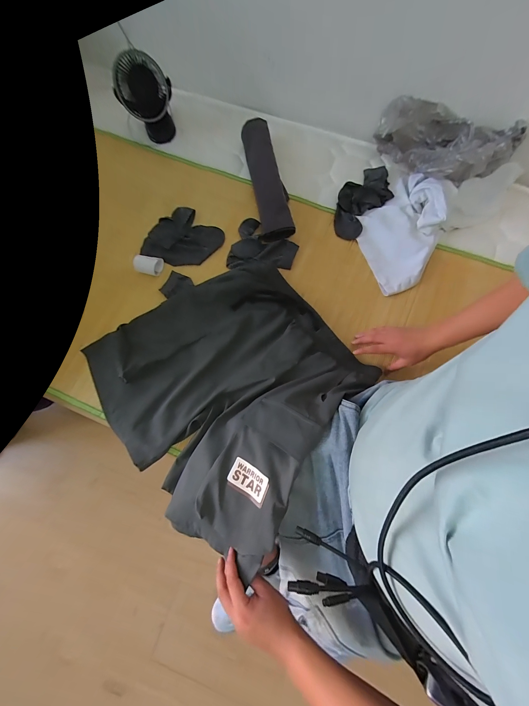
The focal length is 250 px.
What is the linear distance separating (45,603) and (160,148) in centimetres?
147.9

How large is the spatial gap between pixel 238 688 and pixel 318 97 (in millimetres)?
1709

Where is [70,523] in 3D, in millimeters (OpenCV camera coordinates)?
(-639, 561, 828)

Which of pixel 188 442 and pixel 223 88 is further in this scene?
pixel 223 88

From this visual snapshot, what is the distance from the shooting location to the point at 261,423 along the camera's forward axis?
1.483 ft

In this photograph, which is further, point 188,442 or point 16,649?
point 16,649

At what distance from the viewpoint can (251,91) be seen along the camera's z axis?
2.539 feet

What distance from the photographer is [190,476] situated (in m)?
0.47

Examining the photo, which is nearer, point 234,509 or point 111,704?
point 234,509

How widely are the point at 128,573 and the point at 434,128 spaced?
161.4 cm

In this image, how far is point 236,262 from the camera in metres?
0.67

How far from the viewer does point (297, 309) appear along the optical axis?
2.004 feet

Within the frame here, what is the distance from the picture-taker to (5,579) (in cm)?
78.3

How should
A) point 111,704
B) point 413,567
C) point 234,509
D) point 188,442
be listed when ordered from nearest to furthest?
point 413,567
point 234,509
point 188,442
point 111,704

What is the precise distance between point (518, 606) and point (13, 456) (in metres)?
1.36

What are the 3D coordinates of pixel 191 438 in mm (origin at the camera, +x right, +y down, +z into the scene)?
(-161, 188, 555)

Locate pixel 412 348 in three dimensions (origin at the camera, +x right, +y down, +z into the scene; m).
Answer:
(0.315, -0.009, 0.535)

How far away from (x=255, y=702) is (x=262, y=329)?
41.69 inches

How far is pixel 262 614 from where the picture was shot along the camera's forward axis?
1.146ft

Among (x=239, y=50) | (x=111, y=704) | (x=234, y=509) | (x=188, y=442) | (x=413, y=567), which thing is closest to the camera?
(x=413, y=567)

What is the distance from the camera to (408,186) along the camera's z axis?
2.293 ft

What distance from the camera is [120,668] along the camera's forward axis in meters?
0.74

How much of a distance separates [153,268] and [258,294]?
0.29 m
